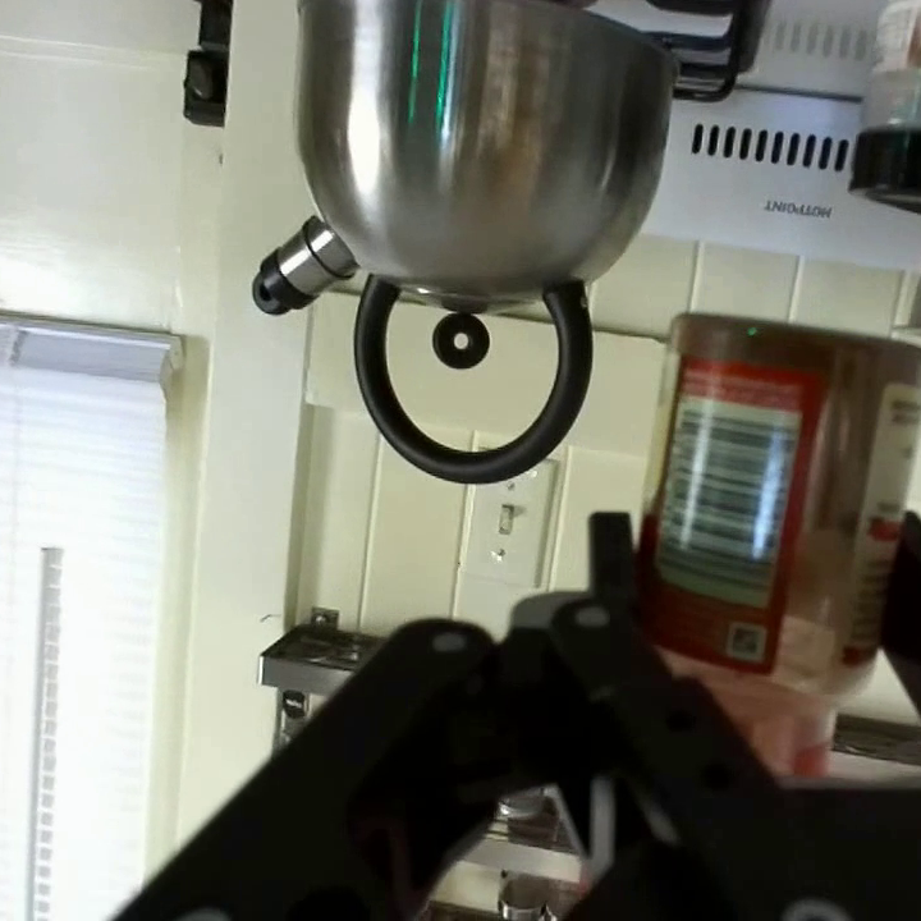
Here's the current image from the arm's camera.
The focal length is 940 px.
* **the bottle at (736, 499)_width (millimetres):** 39
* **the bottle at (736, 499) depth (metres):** 0.140
